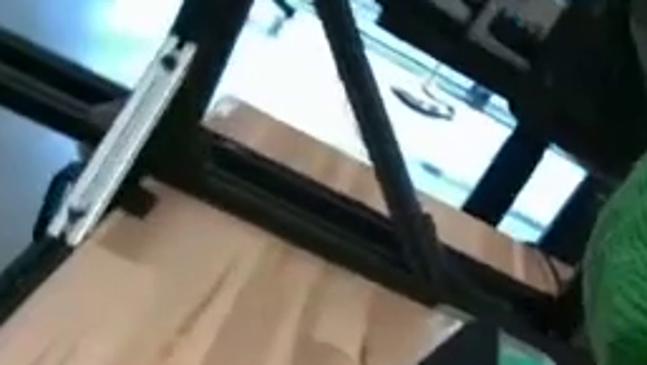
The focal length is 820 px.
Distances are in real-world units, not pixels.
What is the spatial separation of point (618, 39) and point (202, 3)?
401 millimetres

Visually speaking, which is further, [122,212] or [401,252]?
[401,252]

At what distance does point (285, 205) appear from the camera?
2.148ft

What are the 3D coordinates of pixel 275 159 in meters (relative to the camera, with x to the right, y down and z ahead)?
(-0.034, -0.018, 0.690)

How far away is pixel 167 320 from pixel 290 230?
0.144m

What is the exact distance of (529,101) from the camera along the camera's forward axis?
0.222 meters

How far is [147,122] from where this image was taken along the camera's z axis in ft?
1.882

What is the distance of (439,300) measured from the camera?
63.2 centimetres

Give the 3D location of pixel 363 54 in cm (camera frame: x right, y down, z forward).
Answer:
(3.0, -8.8, 57.6)

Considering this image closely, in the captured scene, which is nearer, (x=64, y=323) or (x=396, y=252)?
(x=64, y=323)

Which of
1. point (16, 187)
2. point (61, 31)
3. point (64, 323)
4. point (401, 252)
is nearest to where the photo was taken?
point (64, 323)

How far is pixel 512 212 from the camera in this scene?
55.56 inches

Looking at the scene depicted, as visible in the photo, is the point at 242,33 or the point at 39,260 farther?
the point at 242,33

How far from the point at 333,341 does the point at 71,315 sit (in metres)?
0.160

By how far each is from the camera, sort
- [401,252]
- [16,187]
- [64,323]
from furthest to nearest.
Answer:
[401,252] → [16,187] → [64,323]

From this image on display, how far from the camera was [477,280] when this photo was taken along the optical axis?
0.665 metres

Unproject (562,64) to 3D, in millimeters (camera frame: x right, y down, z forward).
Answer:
(65, -33, 217)

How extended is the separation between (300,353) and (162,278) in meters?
0.097

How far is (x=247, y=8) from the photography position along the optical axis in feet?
1.899

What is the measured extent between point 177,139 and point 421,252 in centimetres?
19.2

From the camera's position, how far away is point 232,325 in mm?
535

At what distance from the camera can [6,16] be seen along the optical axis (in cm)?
234.6

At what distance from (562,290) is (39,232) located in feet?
1.323
